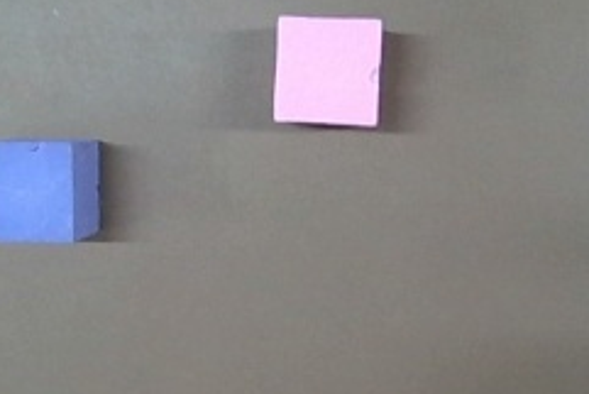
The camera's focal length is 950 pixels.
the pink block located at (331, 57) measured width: 5.7 centimetres
